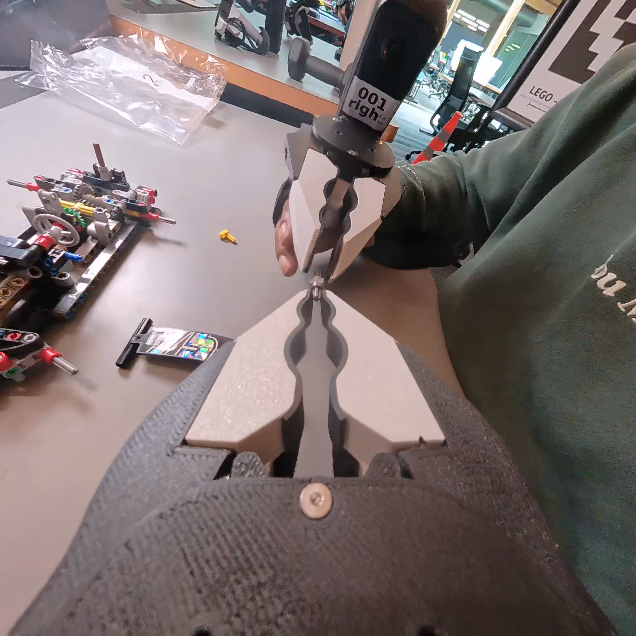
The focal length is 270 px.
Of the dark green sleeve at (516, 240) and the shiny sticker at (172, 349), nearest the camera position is the shiny sticker.
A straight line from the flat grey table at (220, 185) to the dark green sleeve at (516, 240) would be 0.354 m long.
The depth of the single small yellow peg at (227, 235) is 0.293 m.
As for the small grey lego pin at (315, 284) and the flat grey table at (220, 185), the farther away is the flat grey table.
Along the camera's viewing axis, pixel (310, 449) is 0.186 m out.
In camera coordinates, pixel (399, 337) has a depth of 0.281 m.
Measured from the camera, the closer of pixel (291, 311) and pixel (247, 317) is pixel (291, 311).
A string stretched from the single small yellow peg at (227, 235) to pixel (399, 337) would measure 0.216 m.
